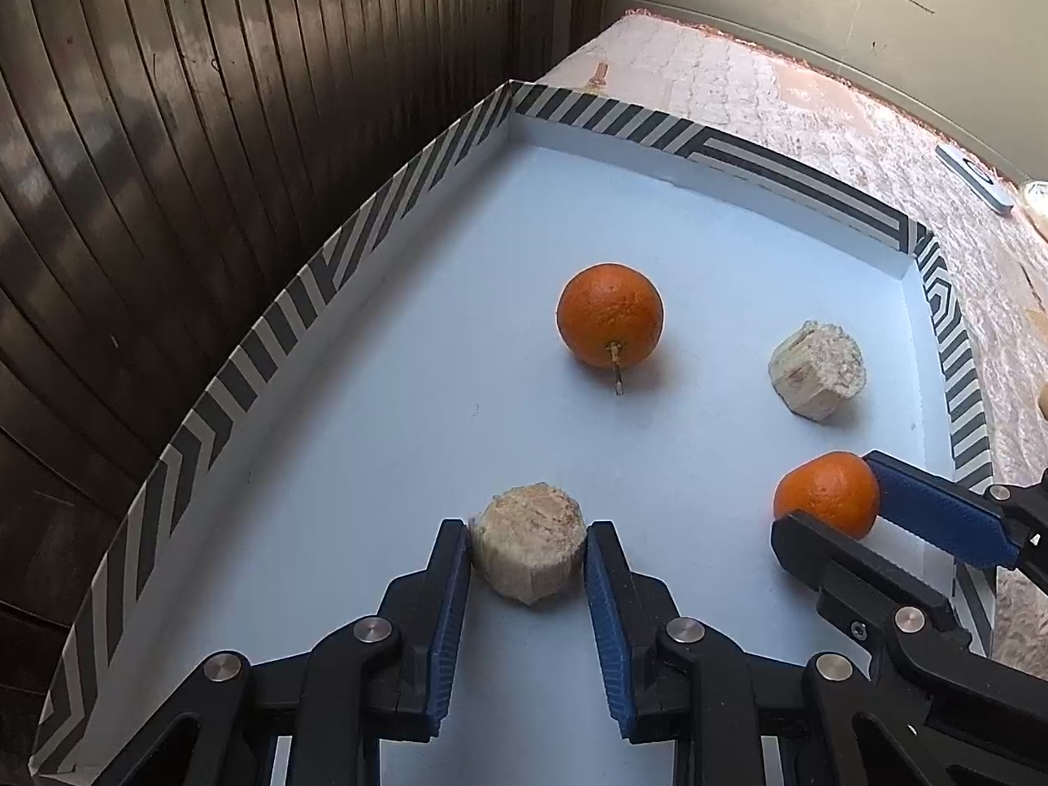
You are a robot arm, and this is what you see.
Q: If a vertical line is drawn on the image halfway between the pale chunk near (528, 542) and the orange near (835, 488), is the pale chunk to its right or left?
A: Left
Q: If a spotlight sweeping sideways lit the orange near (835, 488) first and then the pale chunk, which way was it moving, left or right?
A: Left
